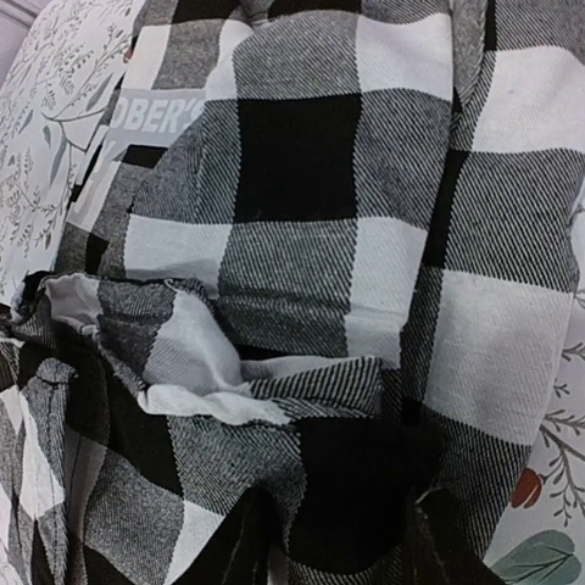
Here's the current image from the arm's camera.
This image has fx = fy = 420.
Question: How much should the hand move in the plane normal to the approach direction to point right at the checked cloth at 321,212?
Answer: left: 0.1 inches; up: 2.4 inches

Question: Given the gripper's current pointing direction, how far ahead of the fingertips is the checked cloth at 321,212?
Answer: 1.6 inches

